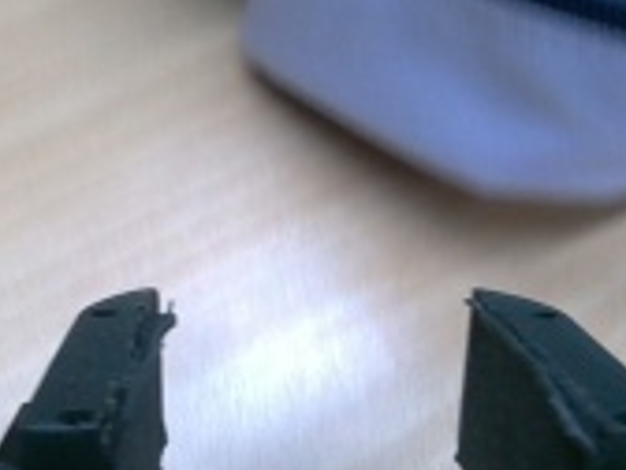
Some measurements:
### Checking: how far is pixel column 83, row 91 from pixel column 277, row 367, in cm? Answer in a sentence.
The vector from pixel column 83, row 91 to pixel column 277, row 367 has a length of 8.1 cm.

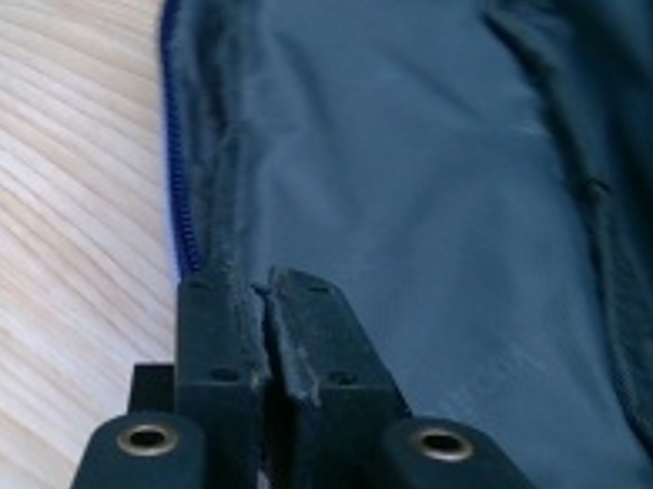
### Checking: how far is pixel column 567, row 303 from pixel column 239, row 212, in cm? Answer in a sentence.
The vector from pixel column 567, row 303 to pixel column 239, row 212 has a length of 8.1 cm.

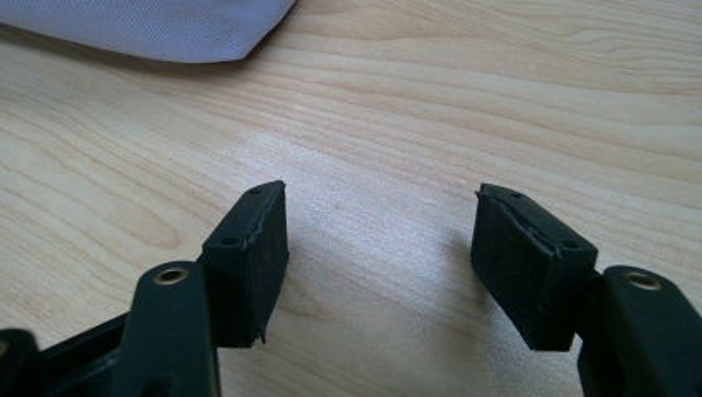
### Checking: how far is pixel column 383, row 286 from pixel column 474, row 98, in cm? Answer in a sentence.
The vector from pixel column 383, row 286 to pixel column 474, row 98 has a length of 8.4 cm.

